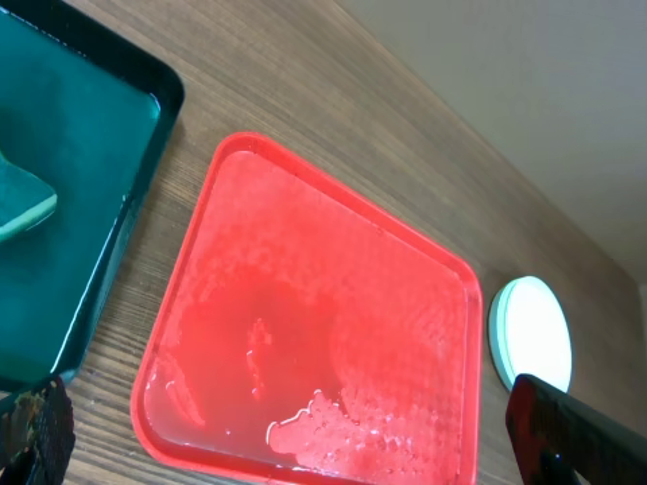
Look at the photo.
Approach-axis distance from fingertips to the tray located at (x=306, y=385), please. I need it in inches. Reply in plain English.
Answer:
The gripper's remaining advance to be level with the tray located at (x=306, y=385) is 9.4 inches.
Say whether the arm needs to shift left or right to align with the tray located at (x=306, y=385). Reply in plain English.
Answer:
Aligning the TCP with the tray located at (x=306, y=385) requires a shift to the right.
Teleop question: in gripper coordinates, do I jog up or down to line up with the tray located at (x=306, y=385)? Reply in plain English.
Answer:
In the end effector's frame, the vertical direction toward the tray located at (x=306, y=385) is down.
